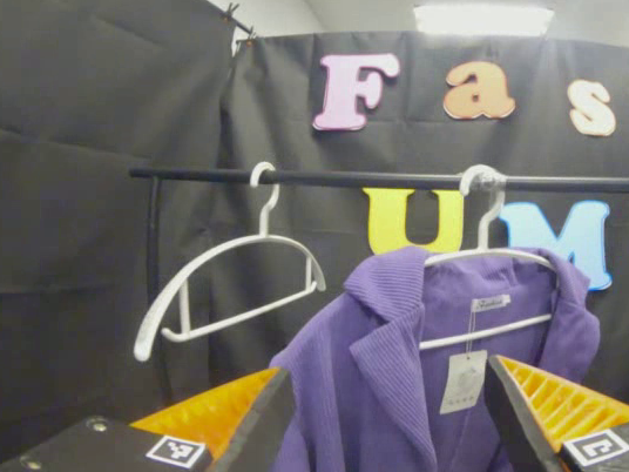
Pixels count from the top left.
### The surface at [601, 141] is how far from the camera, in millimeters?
911 millimeters

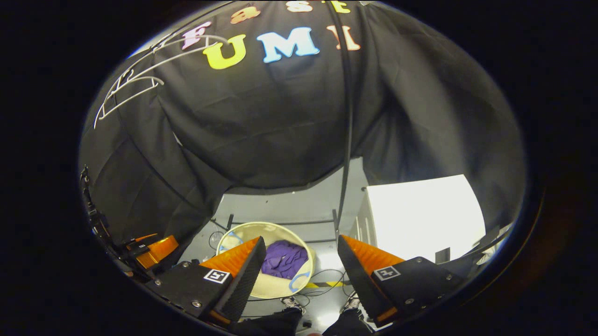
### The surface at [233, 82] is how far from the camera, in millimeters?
739 millimeters

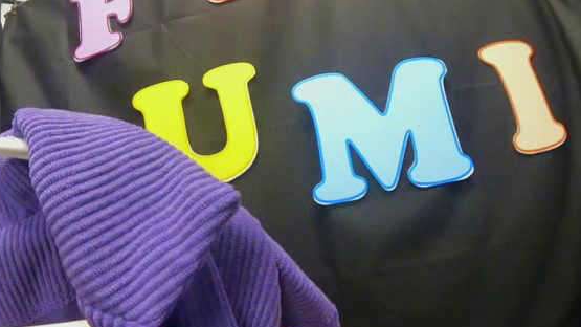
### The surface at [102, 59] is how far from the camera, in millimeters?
823 millimeters

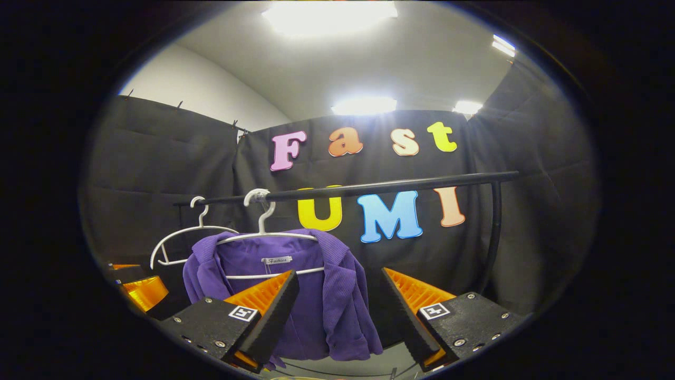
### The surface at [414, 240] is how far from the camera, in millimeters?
865 millimeters

